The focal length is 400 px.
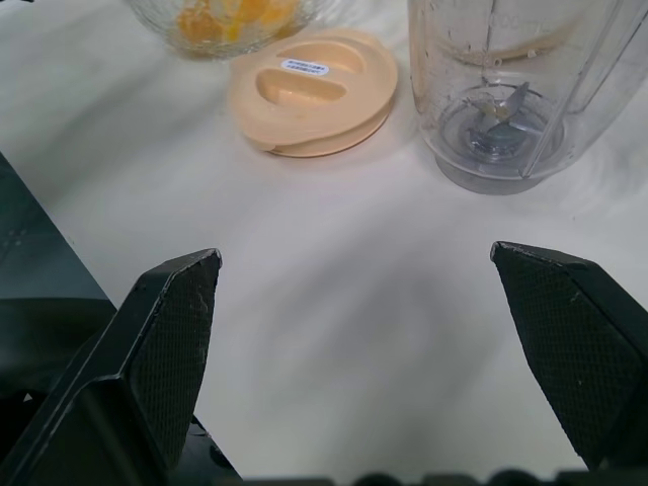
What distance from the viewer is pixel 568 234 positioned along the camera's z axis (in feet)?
0.740

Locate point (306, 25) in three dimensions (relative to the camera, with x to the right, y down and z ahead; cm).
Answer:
(-1.2, -21.2, 38.7)

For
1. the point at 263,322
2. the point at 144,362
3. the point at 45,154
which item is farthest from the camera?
the point at 45,154

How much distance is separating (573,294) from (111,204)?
292mm

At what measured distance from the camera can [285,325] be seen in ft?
0.705

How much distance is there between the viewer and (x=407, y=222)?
24.2 centimetres

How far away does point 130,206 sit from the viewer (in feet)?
0.926

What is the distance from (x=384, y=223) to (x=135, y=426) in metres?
0.201

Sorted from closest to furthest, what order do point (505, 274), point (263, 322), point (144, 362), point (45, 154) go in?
point (144, 362) < point (505, 274) < point (263, 322) < point (45, 154)

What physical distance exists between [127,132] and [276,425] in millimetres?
267

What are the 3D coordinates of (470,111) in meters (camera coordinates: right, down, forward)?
(0.081, -0.070, 0.212)

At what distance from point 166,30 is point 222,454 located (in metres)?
0.360

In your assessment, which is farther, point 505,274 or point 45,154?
point 45,154

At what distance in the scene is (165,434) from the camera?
0.066 m

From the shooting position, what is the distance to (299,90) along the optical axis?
31.1 centimetres

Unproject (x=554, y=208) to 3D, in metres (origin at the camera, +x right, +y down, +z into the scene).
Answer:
(0.141, -0.021, 0.237)

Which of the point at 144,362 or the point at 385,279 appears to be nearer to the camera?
the point at 144,362

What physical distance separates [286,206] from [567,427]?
208mm

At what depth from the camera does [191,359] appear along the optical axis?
0.079m

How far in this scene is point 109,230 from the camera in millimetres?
272

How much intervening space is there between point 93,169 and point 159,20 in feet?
0.518

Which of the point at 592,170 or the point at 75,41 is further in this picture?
the point at 75,41

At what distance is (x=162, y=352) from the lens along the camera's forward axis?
2.61 inches
